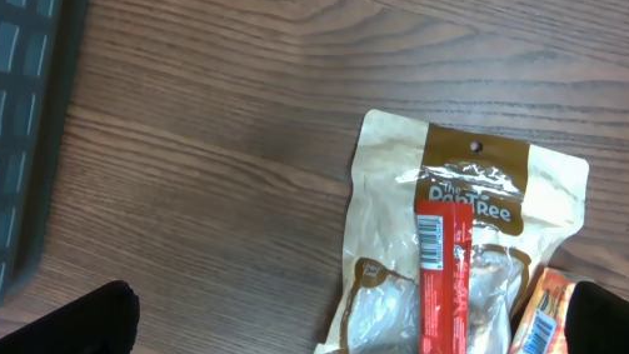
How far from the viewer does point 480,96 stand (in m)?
0.264

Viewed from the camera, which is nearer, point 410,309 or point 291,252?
point 410,309

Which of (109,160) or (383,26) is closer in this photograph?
(383,26)

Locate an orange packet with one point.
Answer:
(542, 329)

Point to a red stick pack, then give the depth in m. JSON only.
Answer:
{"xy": [440, 285], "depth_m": 0.244}

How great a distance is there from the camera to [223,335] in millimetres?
308

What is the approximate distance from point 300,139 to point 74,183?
17.0cm

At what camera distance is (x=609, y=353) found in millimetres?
71

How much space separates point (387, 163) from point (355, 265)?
0.074 metres

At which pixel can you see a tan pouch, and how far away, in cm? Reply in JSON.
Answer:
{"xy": [502, 238], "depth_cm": 24.3}

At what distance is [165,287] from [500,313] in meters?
0.235

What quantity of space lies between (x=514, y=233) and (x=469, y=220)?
0.032m

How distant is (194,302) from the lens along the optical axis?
30.8cm

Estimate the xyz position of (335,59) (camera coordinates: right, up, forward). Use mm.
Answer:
(15, 80, 275)

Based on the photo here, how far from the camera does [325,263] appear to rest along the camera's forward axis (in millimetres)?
291

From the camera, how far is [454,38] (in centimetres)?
26.3

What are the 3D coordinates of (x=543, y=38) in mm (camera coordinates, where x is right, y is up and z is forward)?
(152, 92, 255)

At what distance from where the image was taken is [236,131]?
289 millimetres

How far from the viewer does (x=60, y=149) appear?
0.307m
